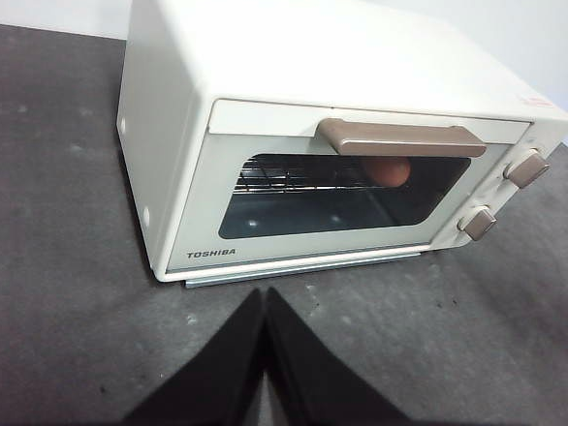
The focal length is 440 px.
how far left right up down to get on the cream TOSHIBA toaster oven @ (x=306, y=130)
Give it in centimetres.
The offset is 2.6 centimeters right and 1.0 centimeters up.
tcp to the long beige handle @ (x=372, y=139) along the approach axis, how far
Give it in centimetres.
Something like 16.5 centimeters.
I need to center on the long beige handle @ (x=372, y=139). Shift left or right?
For the long beige handle @ (x=372, y=139), it's right.
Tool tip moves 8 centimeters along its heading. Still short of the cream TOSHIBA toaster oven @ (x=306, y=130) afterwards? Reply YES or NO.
YES.
